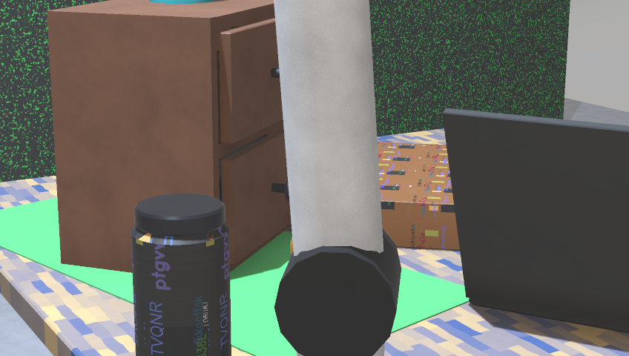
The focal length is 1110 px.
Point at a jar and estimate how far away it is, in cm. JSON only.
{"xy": [181, 277], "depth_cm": 80.6}
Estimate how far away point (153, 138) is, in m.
1.06
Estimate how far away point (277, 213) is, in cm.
118.6
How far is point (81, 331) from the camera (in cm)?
95.8
